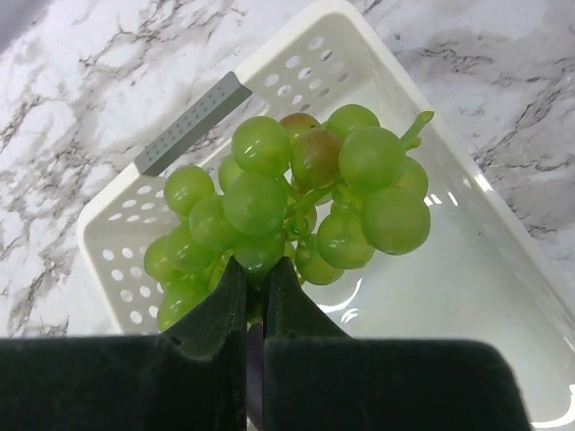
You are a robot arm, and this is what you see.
> Which is farther away in this picture, pixel (246, 183) or pixel (492, 213)?
pixel (492, 213)
> Which is farther away in this picture, pixel (80, 260) or pixel (469, 181)?
pixel (80, 260)
> Which is farther away in this picture, pixel (254, 144) or pixel (460, 97)?
pixel (460, 97)
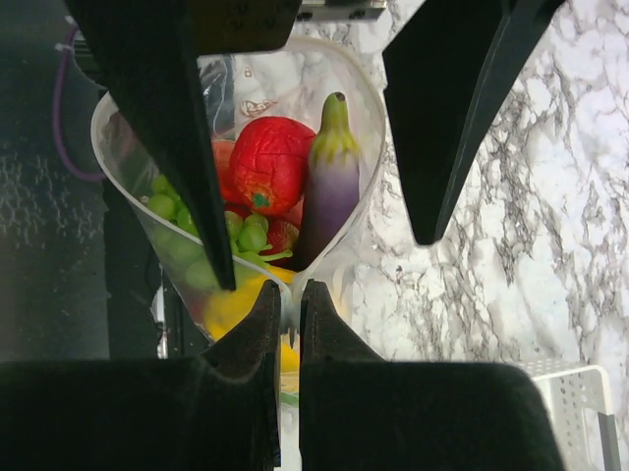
> Which is farther away in this picture, pixel (494, 269) or pixel (384, 371)?
pixel (494, 269)
> Which is farther away in this picture, pixel (572, 456) or pixel (128, 243)?
pixel (572, 456)
> Which is farther away in this picture, pixel (45, 208) or pixel (567, 292)?
pixel (567, 292)
